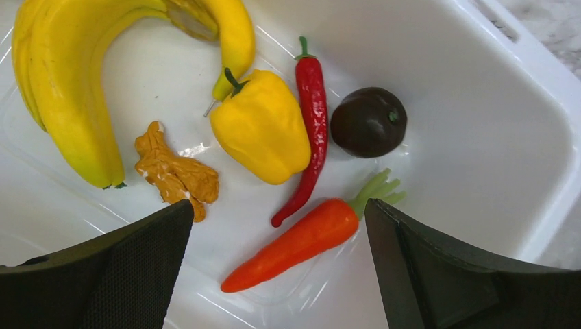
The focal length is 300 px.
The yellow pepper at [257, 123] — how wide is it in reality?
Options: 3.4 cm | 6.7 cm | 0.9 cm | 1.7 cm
6.7 cm
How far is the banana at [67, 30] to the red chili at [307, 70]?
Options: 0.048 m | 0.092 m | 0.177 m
0.177 m
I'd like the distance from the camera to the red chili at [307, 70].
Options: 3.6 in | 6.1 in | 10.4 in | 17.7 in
10.4 in
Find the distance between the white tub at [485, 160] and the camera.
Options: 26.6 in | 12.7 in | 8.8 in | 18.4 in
8.8 in
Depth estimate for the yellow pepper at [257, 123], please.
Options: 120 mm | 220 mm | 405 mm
220 mm
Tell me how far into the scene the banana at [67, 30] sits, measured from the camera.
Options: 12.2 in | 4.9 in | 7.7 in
7.7 in
